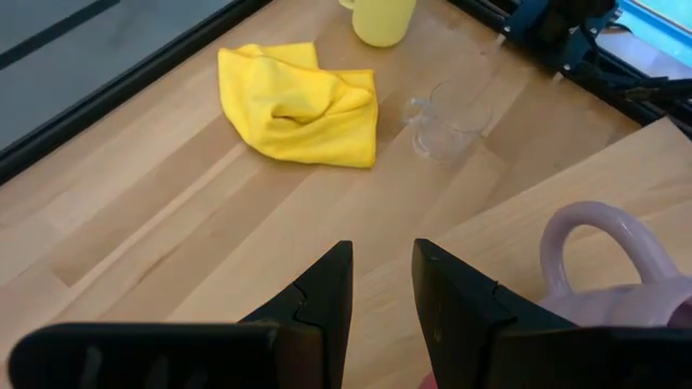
Right now, the cloth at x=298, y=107 is three hundred fifty millimetres from the gripper tips.
Right now, the handle at x=418, y=104 is four hundred twenty-three millimetres from the gripper tips.
